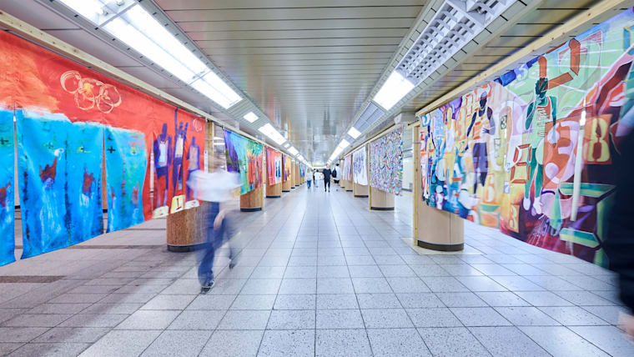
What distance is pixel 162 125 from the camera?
3.14 meters

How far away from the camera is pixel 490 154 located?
99.0 inches

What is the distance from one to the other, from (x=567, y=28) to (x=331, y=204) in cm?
950

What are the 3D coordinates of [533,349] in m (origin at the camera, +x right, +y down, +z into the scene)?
(1.80, 1.42, 2.05)

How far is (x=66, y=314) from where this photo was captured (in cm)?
256

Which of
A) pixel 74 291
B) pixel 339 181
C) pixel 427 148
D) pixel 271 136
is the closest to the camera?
pixel 74 291

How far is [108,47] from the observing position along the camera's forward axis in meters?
2.84

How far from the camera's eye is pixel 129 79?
2.48 m

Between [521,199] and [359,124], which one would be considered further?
[359,124]

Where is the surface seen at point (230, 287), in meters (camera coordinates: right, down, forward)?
(-1.10, 1.39, 3.14)

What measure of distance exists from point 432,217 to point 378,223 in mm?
2635

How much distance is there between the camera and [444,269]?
3.71 metres

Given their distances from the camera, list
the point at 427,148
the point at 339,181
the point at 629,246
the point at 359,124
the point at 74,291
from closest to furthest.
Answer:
1. the point at 629,246
2. the point at 74,291
3. the point at 427,148
4. the point at 359,124
5. the point at 339,181

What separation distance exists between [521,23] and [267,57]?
9.57 feet

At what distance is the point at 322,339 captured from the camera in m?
2.16

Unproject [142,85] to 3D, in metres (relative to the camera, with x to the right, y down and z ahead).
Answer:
(-1.89, -1.00, 2.66)

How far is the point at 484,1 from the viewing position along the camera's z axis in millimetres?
2135

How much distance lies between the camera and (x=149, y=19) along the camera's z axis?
8.29 ft

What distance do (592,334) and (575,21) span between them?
2.65m

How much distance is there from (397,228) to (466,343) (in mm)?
4417

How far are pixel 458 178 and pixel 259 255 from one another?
11.1 ft
